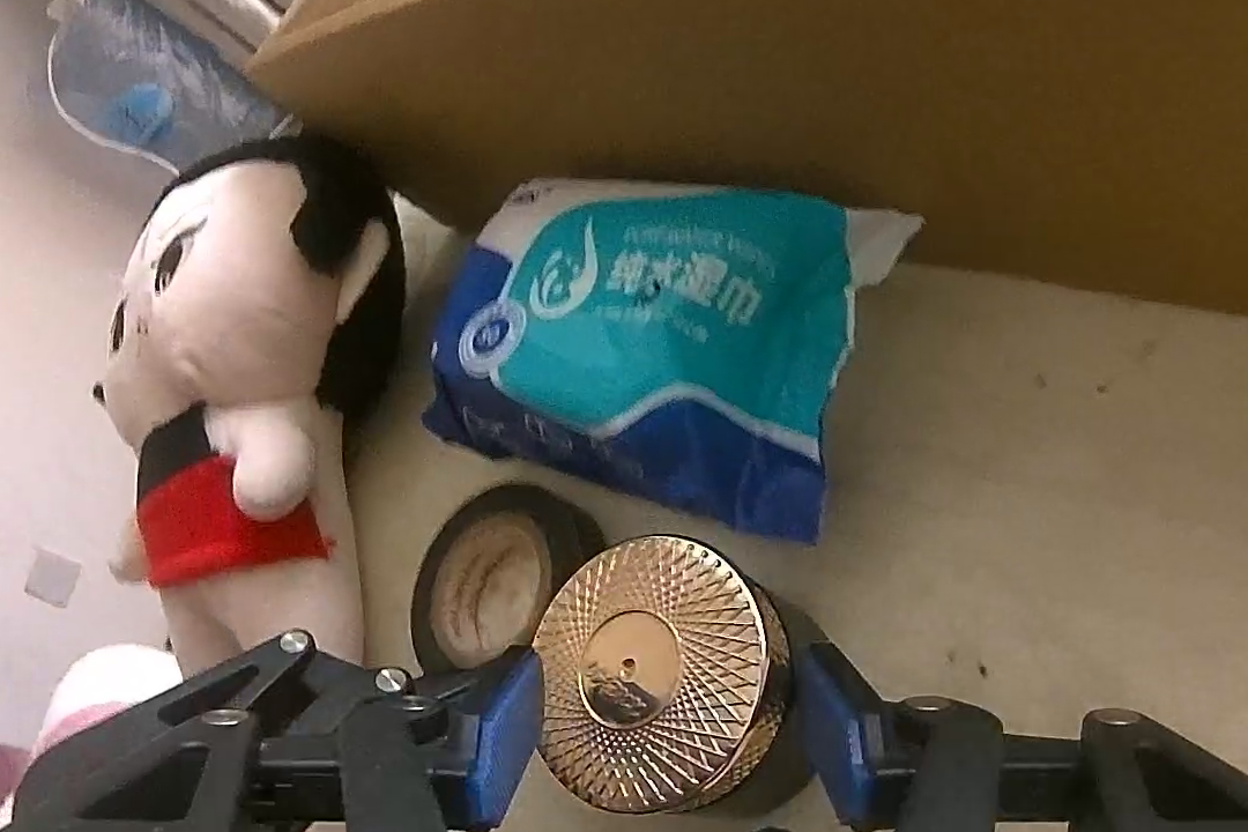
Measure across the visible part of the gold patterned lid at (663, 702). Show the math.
Physical span ≈ 4.3 cm
Opposite edges: (653, 536), (671, 810)
Span in pixels = √((671 − 653)² + (810 − 536)²) = 275 px
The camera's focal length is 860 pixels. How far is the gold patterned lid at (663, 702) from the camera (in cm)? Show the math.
Depth = focal length × physical span ÷ span in pixels = 860 × 4.3 ÷ 275 = 13.4 cm
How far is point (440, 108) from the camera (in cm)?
21.5
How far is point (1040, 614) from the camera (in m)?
0.153
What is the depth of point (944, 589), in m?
0.166
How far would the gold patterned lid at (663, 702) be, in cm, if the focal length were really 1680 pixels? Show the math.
Depth = focal length × physical span ÷ span in pixels = 1680 × 4.3 ÷ 275 = 26.3 cm
